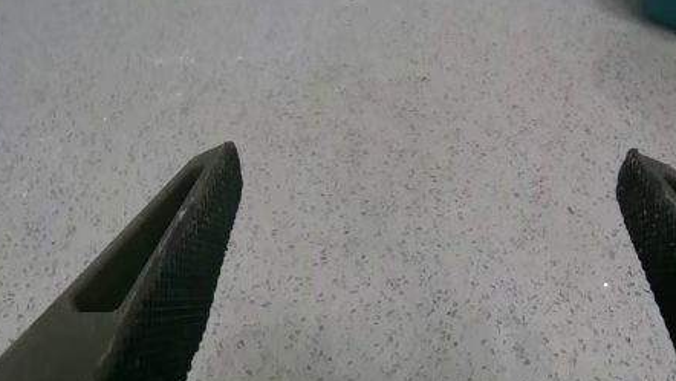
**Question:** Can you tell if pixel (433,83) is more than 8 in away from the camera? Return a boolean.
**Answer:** true

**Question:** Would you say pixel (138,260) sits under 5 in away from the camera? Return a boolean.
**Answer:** true

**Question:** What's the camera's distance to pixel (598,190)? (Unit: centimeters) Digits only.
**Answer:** 33.1

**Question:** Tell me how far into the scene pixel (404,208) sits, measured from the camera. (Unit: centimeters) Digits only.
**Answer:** 33.8

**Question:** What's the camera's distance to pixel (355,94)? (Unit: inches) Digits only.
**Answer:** 17.2

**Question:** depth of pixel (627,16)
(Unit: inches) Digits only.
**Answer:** 19.1

